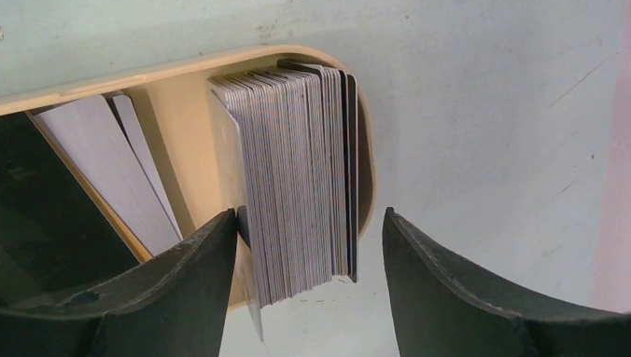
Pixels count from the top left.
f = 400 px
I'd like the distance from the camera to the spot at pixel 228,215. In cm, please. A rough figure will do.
13
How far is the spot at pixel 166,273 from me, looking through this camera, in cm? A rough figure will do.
9
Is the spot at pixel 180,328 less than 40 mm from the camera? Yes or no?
No.
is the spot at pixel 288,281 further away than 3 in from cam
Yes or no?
Yes.
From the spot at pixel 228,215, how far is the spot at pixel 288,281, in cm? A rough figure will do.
4
